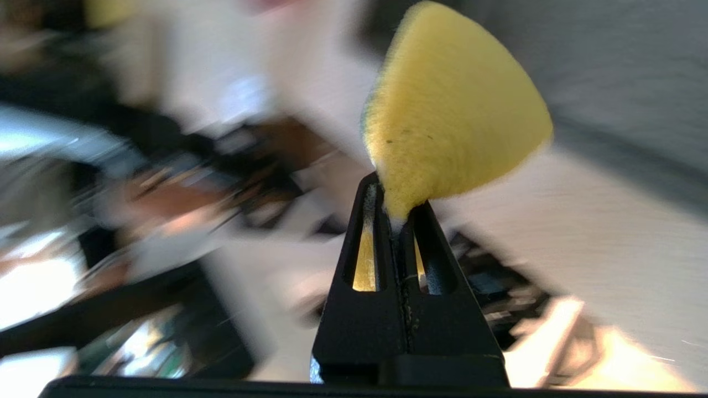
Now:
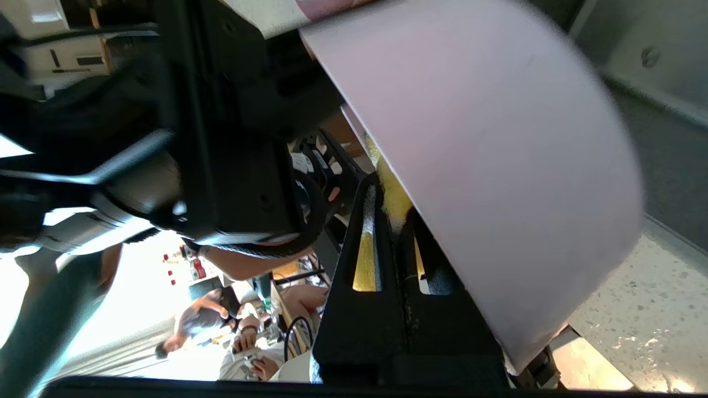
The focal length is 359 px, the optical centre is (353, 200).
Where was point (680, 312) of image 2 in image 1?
[542, 173]
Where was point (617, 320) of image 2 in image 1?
[505, 198]
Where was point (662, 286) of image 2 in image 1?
[531, 156]
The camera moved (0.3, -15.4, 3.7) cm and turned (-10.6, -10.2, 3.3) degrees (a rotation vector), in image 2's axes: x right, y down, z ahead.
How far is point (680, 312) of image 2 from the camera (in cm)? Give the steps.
Same point in image 1: (542, 173)
Lens distortion: small
Without the rotation = (542, 173) rotated by (10.6, 10.2, -3.3) degrees = (638, 82)
Shift in y = 82 - 312 = -230 px
Pixels from centre = 82 - 200 = -118 px
Depth = (focal length * move down - pixels from centre * move ahead) / shift = (359 * (-15.4) - (-118) * 3.7) / (-230) = (-5528.6 - (-436.6)) / (-230) = -5092 / (-230) = 22.1 cm
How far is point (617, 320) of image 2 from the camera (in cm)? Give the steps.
Same point in image 1: (505, 198)
Lens distortion: small
Without the rotation = (505, 198) rotated by (10.6, 10.2, -3.3) degrees = (590, 115)
Shift in y = 115 - 320 = -205 px
Pixels from centre = 115 - 200 = -85 px
Depth = (focal length * move down - pixels from centre * move ahead) / shift = (359 * (-15.4) - (-85) * 3.7) / (-205) = (-5528.6 - (-314.5)) / (-205) = -5214.1 / (-205) = 25.4 cm
